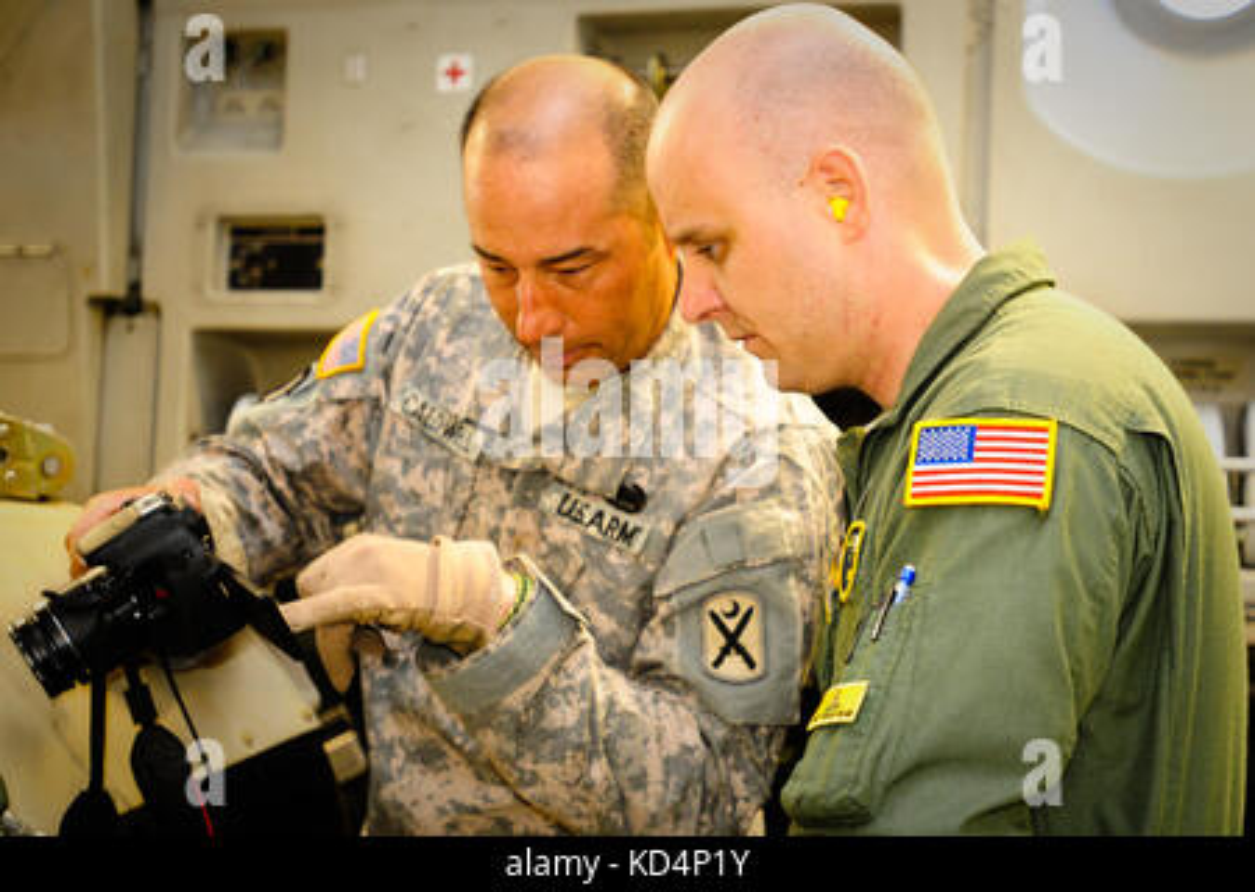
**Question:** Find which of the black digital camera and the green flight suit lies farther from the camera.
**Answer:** The black digital camera

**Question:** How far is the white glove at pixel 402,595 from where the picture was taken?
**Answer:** 4.1 feet

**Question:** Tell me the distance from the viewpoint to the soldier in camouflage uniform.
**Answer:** 4.8 feet

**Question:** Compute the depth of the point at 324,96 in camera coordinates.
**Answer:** 5.8 feet

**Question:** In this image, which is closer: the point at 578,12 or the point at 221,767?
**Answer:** The point at 221,767

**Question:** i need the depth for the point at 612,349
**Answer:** 4.8 feet

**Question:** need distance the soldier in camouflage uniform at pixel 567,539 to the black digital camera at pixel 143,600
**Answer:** 1.3 feet

